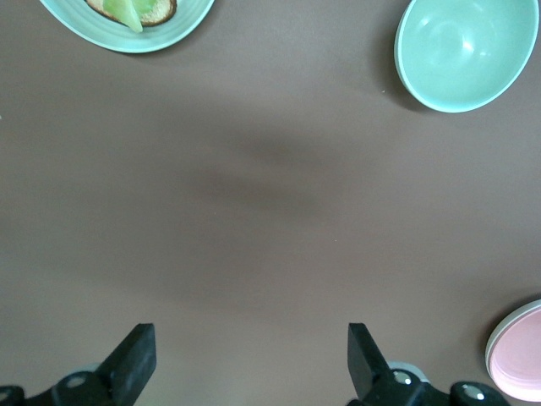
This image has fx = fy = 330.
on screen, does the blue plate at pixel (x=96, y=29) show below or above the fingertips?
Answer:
above
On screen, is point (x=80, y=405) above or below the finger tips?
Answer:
below
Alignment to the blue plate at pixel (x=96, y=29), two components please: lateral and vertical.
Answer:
17.6 cm left, then 23.3 cm up
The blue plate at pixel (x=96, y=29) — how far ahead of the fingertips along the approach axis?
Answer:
19.9 cm
